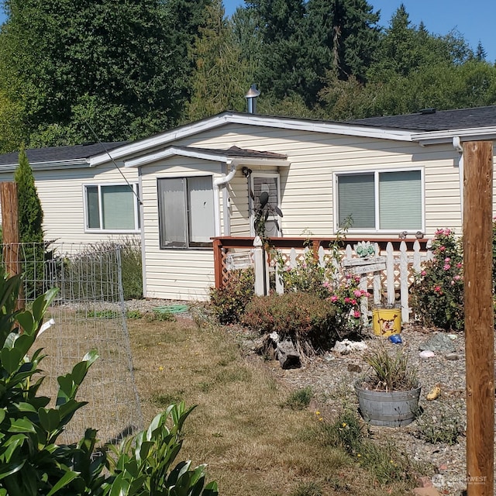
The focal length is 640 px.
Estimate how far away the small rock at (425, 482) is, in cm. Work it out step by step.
Endpoints: (417, 485), (433, 485)
Actual size ≈ 10.1 cm
Size in the image = 433 − 417 = 16 px
Distance from the camera = focal length × actual size ÷ size in the image = 640 × 10.1 ÷ 16 = 404.0 cm
